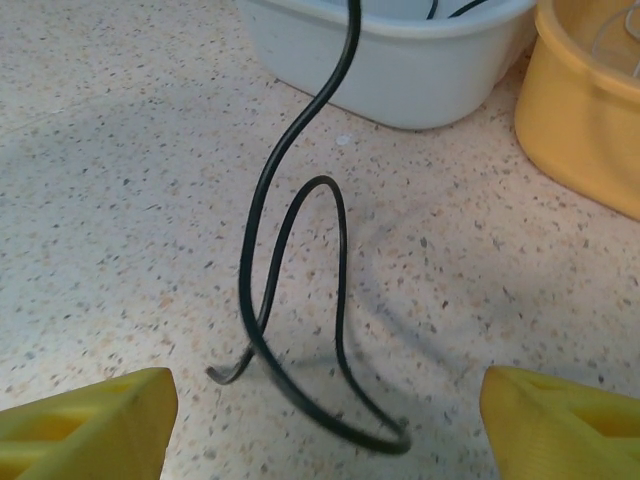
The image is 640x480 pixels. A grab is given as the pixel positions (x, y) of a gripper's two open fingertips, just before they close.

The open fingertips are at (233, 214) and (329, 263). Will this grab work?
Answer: No

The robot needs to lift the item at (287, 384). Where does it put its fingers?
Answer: [[244, 427], [335, 355]]

